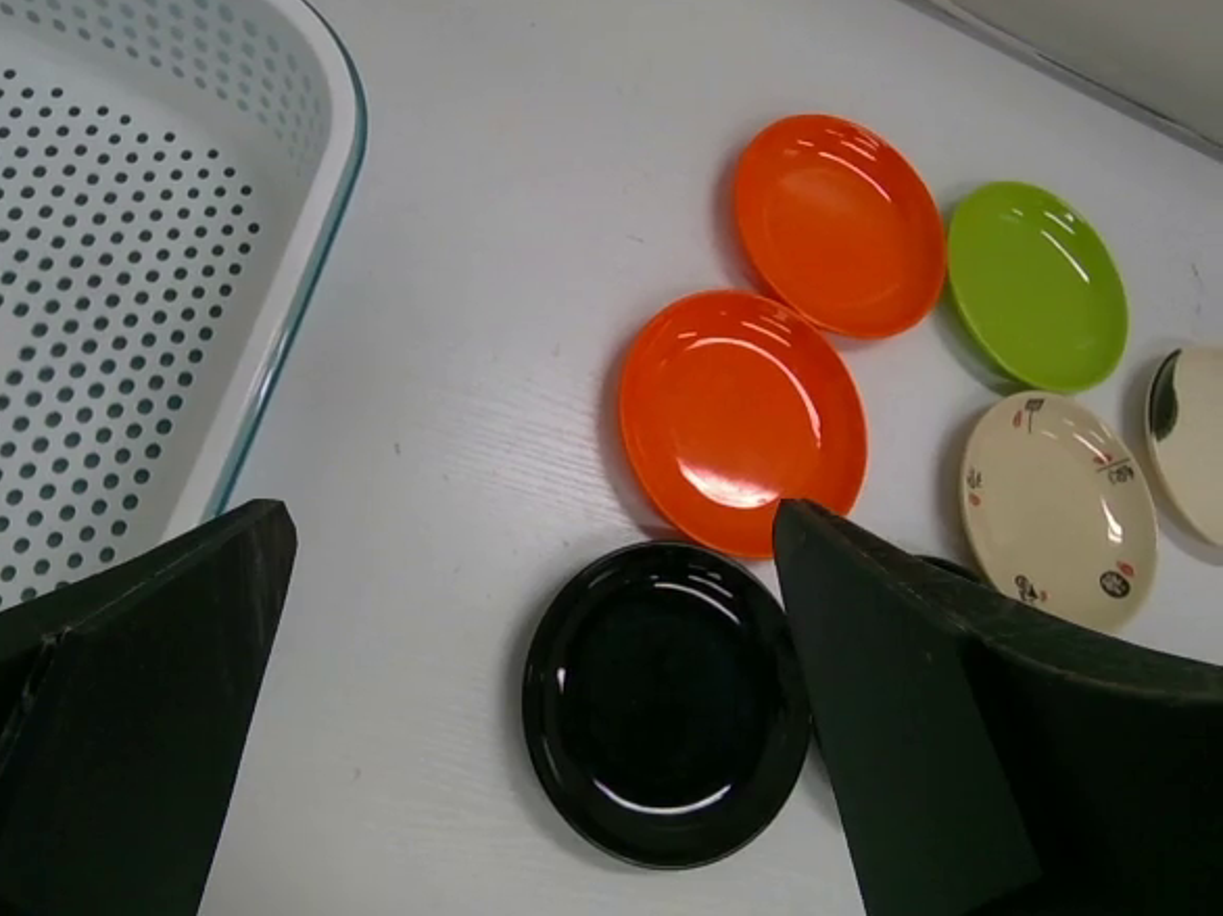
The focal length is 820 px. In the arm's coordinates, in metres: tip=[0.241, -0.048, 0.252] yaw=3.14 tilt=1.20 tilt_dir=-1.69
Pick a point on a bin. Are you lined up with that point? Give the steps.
Bin: at (97, 228)
Spot straight below the gripper: (396, 613)
Offset right in the picture ≈ -0.148 m
Offset up in the picture ≈ 0.173 m
Picture right, in the arm's axes = (cos(yaw), sin(yaw)) = (cos(3.14), sin(3.14)) = (-1.000, 0.002)
Picture up, in the arm's axes = (-sin(yaw), cos(yaw)) = (-0.002, -1.000)
Move = offset right × picture right + offset up × picture up = -0.148 × (-1.000, 0.002) + 0.173 × (-0.002, -1.000) = (0.148, -0.173) m
Target = tip + move = (0.241, -0.048) + (0.148, -0.173) = (0.389, -0.221) m
Distance to move = √(0.148² + (-0.173)²) = 0.228 m
Lined up (within 0.02 m)? 0.228 ≥ 0.02, so no
